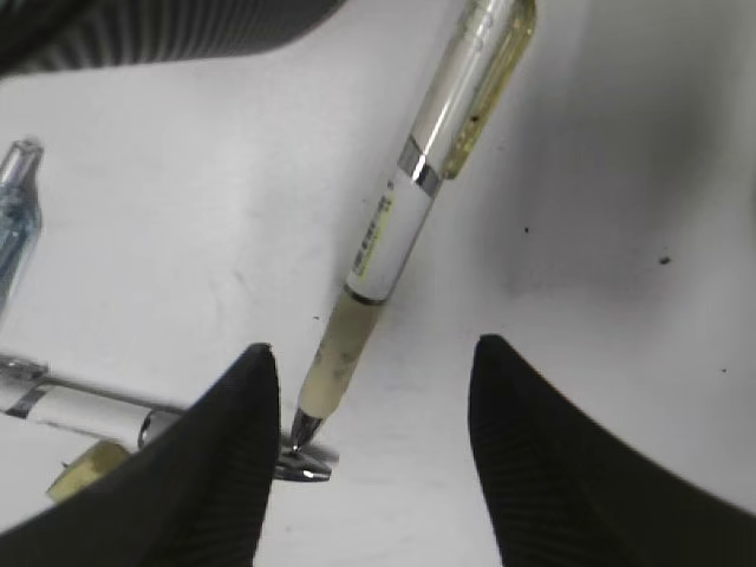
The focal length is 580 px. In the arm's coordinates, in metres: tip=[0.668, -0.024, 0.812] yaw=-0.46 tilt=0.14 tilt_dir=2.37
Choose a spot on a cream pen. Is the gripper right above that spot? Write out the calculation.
Cream pen: pixel (414, 225)
Spot straight below the gripper: (390, 309)
Gap right in the picture ≈ 0.006 m
Gap up in the picture ≈ 0.023 m
Picture right, in the arm's axes = (cos(yaw), sin(yaw)) = (cos(-0.46), sin(-0.46)) = (0.896, -0.444)
Picture up, in the arm's axes = (-sin(yaw), cos(yaw)) = (0.444, 0.896)
Move = gap right × picture right + gap up × picture up = 0.006 × (0.896, -0.444) + 0.023 × (0.444, 0.896) = (0.016, 0.018) m
Goal = tip + move = (0.668, -0.024) + (0.016, 0.018) = (0.684, -0.006) m
Length of the move = √(0.016² + 0.018²) = 0.024 m
Lined up (within 0.02 m)? 0.024 ≥ 0.02, so no
